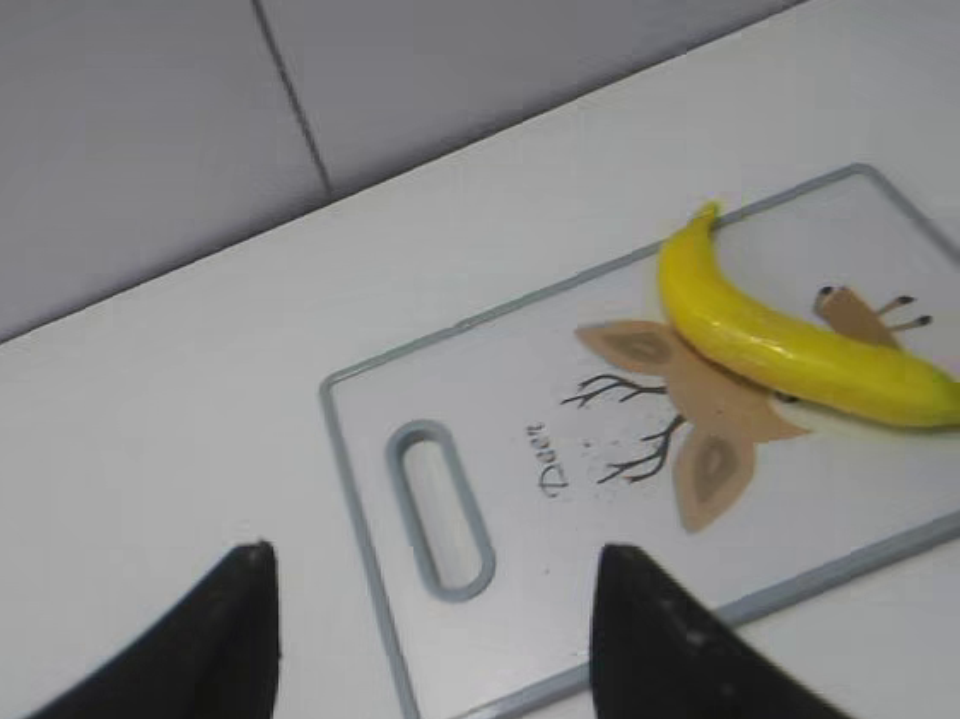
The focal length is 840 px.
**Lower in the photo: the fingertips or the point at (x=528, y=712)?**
In the photo, the point at (x=528, y=712) appears lower than the fingertips.

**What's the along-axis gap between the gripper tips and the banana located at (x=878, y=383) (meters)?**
Approximately 0.282 metres.

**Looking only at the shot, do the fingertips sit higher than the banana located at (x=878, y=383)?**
No.

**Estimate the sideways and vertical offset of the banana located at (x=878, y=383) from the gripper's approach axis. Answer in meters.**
It's 0.218 metres right and 0.070 metres down in the gripper's frame.

